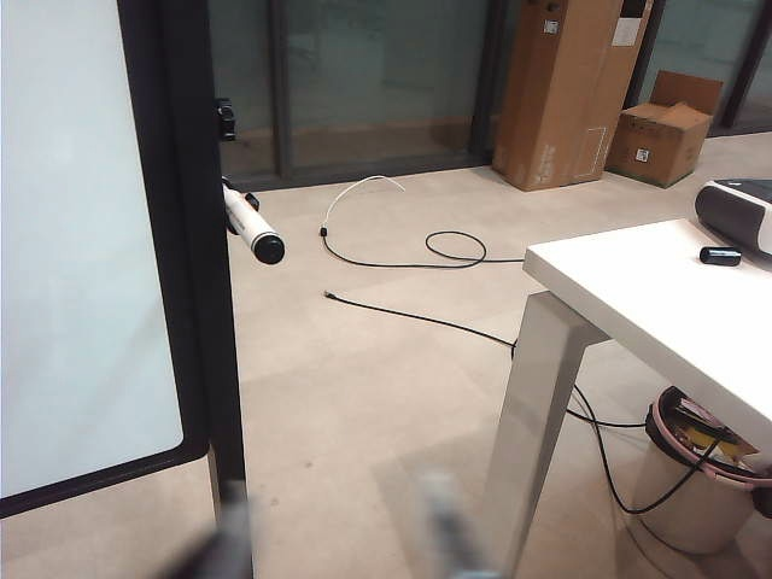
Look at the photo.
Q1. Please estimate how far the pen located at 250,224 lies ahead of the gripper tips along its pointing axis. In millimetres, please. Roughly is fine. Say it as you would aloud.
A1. one hundred eighty-eight millimetres

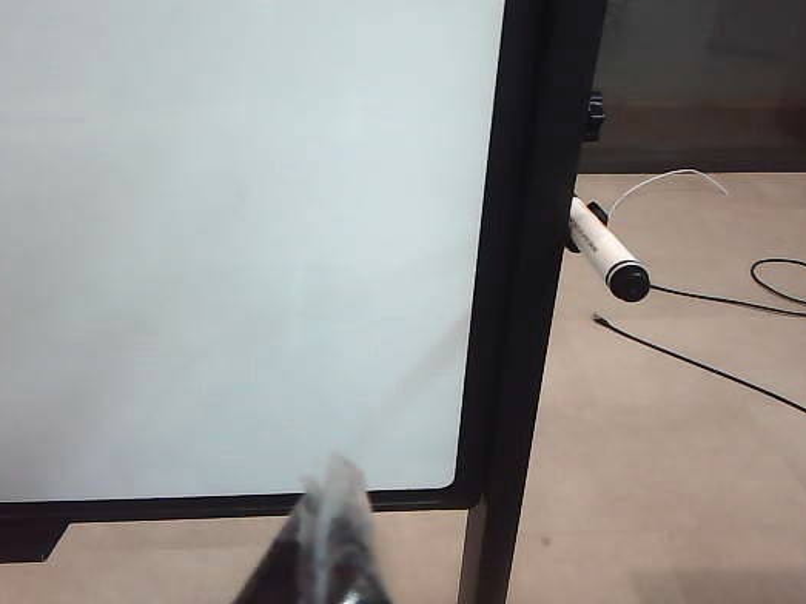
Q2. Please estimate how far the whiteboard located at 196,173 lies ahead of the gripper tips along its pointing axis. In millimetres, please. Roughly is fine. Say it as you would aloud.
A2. two hundred six millimetres

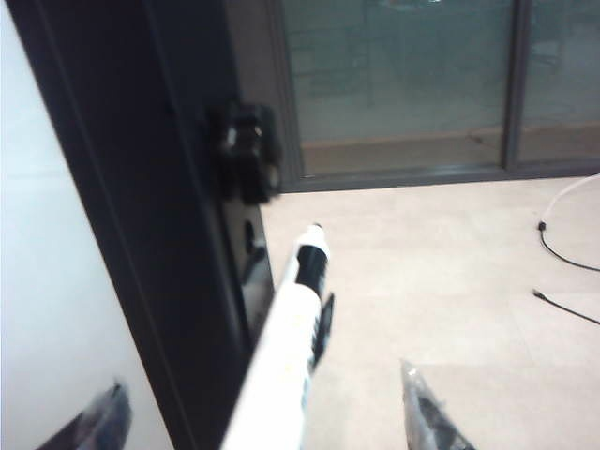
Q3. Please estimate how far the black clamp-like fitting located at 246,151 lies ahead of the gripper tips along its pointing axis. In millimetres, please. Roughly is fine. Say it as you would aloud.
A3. twenty millimetres

